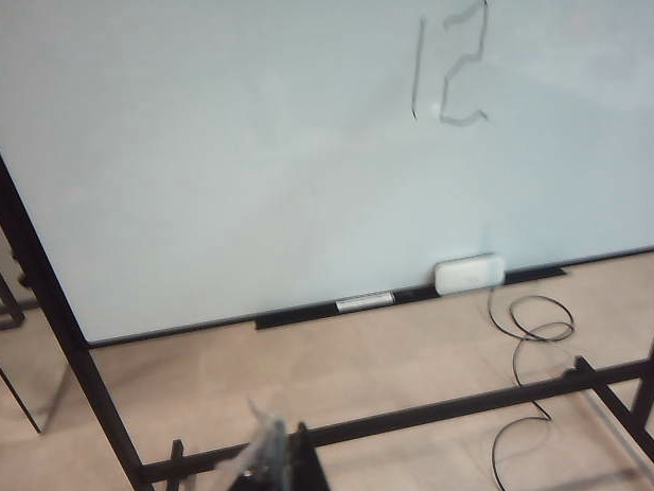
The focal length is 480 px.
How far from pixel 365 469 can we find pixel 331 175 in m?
0.95

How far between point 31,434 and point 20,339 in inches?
23.73

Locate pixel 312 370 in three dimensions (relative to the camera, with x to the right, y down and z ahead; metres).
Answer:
(-0.053, 0.445, 1.710)

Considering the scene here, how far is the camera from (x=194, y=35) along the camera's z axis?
2.130 feet

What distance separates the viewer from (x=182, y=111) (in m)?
0.69

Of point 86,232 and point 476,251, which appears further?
point 476,251

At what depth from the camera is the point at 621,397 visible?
1.46 metres

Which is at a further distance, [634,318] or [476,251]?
[634,318]

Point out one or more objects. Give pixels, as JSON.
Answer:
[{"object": "dark cable", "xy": [526, 337]}]

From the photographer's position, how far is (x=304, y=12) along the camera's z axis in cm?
65.3

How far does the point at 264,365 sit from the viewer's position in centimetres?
176.1

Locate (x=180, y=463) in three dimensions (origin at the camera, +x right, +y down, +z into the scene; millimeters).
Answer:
(-321, 480, 1065)

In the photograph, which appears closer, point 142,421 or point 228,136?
point 228,136

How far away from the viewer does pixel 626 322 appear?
1723 millimetres

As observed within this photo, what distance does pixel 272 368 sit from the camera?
1.75m

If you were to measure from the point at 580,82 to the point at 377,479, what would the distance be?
3.591 ft

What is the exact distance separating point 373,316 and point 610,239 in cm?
110.8

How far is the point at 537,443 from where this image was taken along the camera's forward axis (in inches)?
53.32
